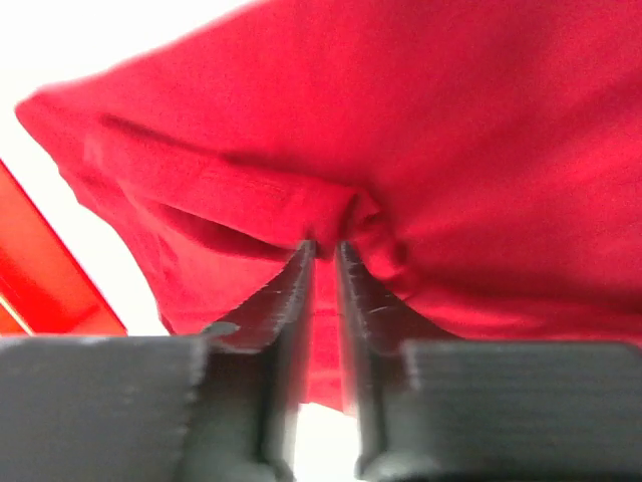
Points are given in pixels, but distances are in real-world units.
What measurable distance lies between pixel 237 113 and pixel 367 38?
7.5cm

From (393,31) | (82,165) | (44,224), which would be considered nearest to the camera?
(393,31)

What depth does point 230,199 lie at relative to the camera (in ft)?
0.684

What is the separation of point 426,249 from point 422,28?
0.280ft

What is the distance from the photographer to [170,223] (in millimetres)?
246

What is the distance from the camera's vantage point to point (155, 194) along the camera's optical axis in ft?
0.750

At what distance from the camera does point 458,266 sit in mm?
172

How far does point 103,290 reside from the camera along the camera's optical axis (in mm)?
385

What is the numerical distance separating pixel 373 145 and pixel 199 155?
10.1 centimetres

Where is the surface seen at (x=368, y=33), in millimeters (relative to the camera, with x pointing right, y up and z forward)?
(15, 79, 141)

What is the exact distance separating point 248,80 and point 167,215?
0.352 feet

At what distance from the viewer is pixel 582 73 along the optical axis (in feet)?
0.402

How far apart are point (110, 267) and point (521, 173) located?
0.338 meters

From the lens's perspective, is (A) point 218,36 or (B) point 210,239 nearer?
(A) point 218,36

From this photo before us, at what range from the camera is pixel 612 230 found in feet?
0.460

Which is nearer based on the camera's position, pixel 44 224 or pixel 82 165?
pixel 82 165

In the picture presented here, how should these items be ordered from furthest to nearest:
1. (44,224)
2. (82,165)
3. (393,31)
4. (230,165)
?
1. (44,224)
2. (82,165)
3. (230,165)
4. (393,31)

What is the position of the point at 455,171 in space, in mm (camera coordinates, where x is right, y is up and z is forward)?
(51, 32, 154)

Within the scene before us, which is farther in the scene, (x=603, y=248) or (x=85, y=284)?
(x=85, y=284)

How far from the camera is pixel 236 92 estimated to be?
0.183 m

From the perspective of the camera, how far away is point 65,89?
23.7cm

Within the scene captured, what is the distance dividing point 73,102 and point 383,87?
200 mm

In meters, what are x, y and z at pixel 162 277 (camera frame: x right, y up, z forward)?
(-0.133, -0.020, 0.321)
